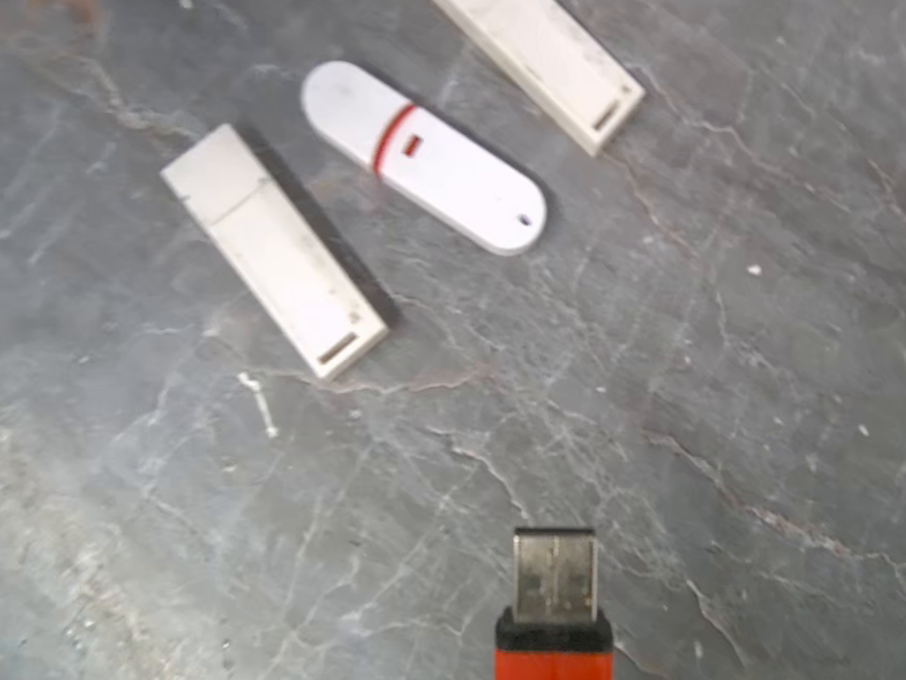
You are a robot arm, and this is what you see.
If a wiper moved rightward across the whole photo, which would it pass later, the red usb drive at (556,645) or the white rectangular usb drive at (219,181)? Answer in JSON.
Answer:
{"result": "the red usb drive"}
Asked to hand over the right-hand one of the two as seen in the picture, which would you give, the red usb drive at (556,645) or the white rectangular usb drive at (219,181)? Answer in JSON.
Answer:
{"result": "the red usb drive"}
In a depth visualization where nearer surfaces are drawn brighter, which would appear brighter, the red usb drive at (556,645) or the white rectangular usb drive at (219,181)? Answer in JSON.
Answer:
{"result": "the red usb drive"}
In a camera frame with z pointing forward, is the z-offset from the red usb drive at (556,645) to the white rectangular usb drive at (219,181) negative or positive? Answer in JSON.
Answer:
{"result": "positive"}
